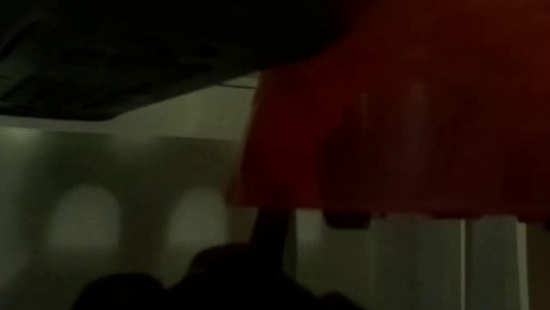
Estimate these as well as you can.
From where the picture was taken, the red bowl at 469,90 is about 4.1 in away.
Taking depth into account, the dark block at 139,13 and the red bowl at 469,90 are 2.2 in apart.
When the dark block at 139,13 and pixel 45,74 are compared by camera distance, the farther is pixel 45,74.
